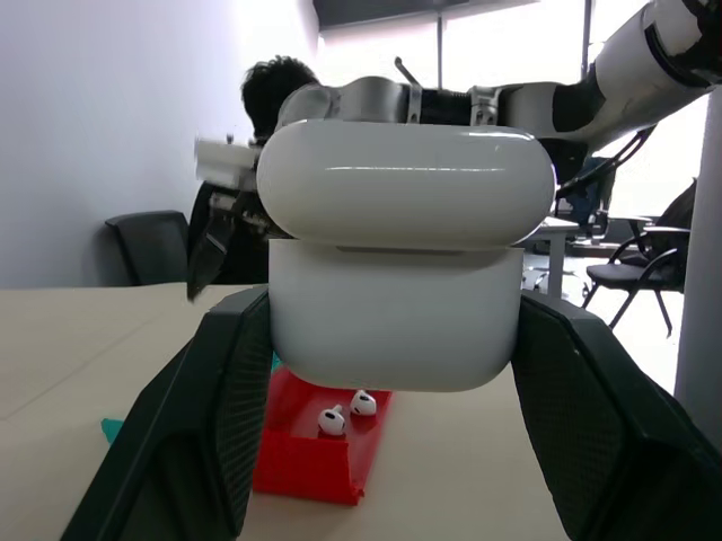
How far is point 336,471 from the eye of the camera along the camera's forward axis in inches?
8.97

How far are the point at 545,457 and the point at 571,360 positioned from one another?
20 mm

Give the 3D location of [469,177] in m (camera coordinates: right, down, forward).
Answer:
(0.018, -0.016, 0.073)

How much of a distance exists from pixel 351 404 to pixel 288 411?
4.8 cm

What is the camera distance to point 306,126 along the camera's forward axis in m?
0.079

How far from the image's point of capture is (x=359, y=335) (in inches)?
3.37

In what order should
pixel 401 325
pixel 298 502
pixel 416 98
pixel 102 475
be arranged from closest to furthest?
pixel 102 475
pixel 401 325
pixel 298 502
pixel 416 98

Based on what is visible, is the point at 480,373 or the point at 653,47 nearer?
the point at 480,373

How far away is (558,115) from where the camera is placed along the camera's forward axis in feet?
1.056

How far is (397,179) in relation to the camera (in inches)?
2.90

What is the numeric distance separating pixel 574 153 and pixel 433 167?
31.2 cm

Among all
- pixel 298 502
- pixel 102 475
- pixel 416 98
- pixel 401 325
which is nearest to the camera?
pixel 102 475

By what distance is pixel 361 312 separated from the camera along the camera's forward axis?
0.280 feet

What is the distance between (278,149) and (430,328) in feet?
0.141

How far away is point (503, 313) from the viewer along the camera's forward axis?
0.278 feet

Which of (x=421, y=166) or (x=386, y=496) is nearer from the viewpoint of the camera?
(x=421, y=166)

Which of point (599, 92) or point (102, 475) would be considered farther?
point (599, 92)

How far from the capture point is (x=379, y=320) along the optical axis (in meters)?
0.085

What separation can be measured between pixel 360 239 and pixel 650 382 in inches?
1.95

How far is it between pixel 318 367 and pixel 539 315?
43 millimetres

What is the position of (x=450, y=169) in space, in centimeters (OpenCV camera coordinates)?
(1.5, -1.7, 7.4)

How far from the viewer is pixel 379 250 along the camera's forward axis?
84 mm

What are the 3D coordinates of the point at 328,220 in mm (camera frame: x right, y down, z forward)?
(-5, -9, 77)
